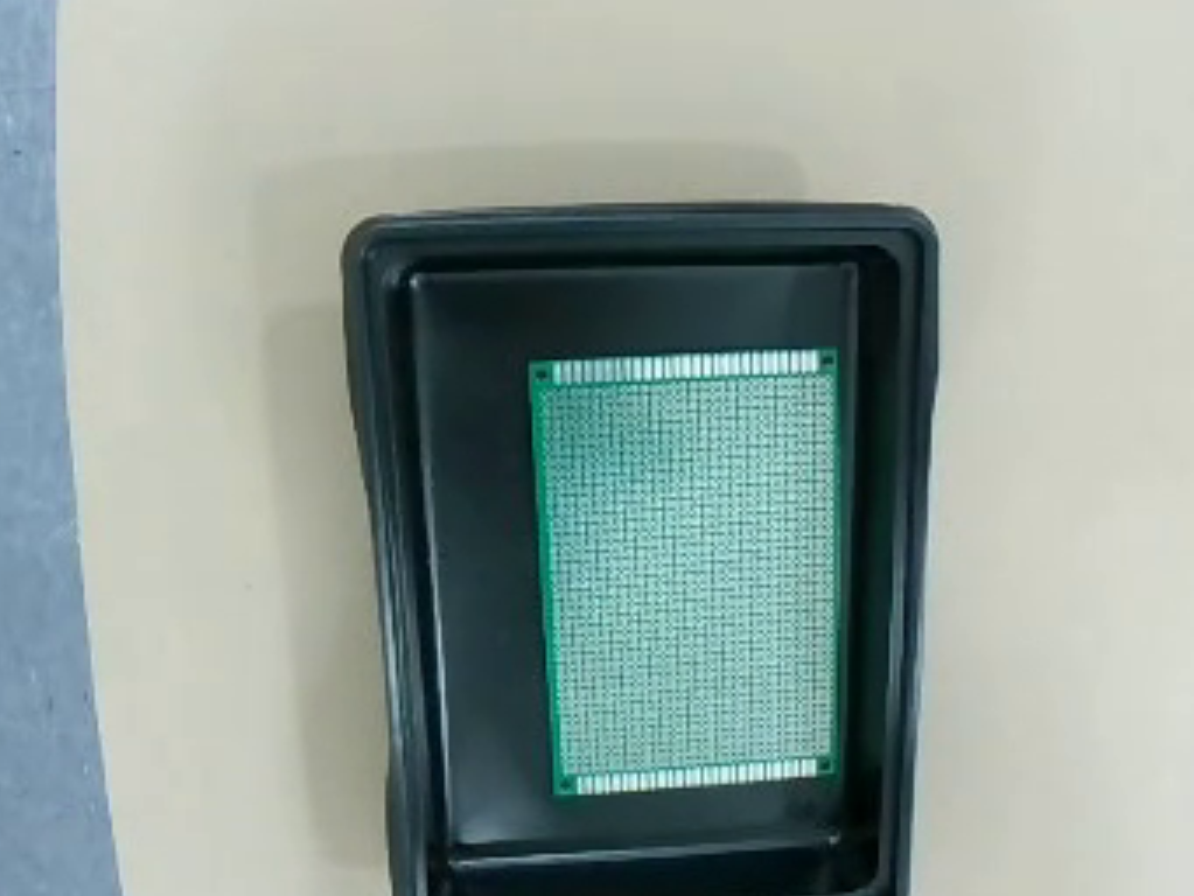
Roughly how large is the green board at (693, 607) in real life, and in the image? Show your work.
Real span ≈ 11.8 cm
Edges: (683, 354), (701, 784)
Span in the image = √((701 - 683)² + (784 - 354)²) = 430 px
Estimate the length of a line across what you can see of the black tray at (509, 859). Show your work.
Real span ≈ 13.1 cm
Edges: (379, 584), (922, 565)
Span in the image = √((922 - 379)² + (584 - 565)²) = 543 px
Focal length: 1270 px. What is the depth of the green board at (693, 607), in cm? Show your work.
Distance from the camera = focal length · real span / span in the image = 1270 · 11.8 / 430 = 34.9 cm
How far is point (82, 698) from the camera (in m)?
1.24
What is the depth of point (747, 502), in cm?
32.4
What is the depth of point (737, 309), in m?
0.31
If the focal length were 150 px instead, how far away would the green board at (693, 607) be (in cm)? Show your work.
Distance from the camera = focal length · real span / span in the image = 150 · 11.8 / 430 = 4.1 cm
